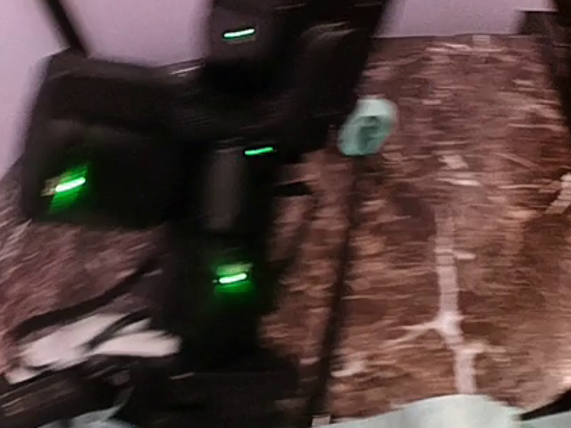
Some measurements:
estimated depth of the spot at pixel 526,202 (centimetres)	34.9
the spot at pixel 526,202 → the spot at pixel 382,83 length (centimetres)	22.6
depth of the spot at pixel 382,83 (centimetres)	51.2
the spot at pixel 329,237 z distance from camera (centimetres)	37.4
